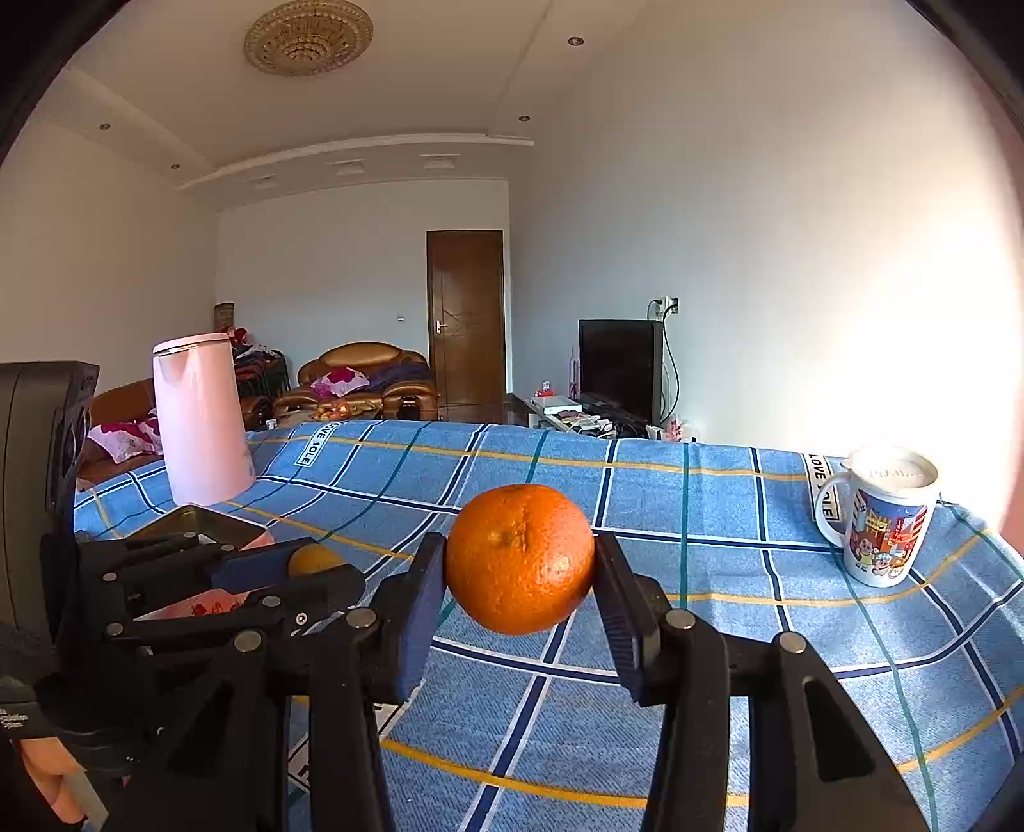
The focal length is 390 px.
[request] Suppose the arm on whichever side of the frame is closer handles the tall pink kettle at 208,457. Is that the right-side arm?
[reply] no
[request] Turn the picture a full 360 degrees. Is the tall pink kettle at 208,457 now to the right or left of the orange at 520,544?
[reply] left
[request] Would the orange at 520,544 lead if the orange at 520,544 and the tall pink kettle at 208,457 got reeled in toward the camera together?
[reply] yes
